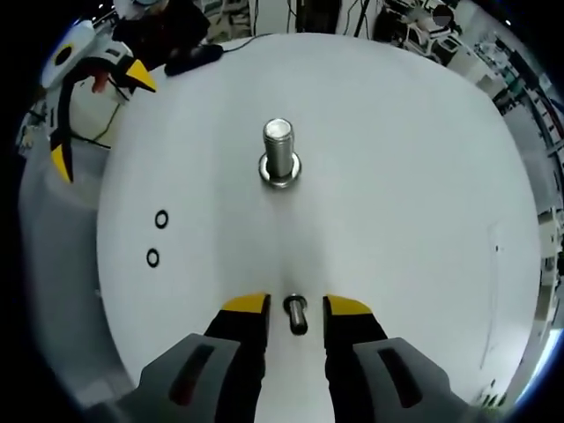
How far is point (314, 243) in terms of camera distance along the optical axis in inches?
6.12

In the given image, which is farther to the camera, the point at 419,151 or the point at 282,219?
the point at 419,151

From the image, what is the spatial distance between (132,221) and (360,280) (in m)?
0.244

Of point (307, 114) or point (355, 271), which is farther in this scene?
point (307, 114)

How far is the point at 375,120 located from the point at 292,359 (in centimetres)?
27.1

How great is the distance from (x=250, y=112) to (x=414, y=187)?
0.200m

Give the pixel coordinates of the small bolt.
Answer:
(296,313)

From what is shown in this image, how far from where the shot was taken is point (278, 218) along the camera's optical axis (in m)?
0.160

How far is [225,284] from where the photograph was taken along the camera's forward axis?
0.146 metres

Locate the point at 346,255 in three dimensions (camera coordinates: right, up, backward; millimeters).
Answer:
(50, -35, -154)

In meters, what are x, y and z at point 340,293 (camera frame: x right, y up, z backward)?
(0.044, -0.067, -0.146)

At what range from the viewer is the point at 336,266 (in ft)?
0.496

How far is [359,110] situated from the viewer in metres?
0.191

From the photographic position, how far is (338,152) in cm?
17.6

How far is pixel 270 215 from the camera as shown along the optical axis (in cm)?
16.0

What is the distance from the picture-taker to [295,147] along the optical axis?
0.176m

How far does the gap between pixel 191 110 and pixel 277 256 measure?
207 millimetres

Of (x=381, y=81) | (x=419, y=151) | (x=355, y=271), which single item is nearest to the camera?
(x=355, y=271)
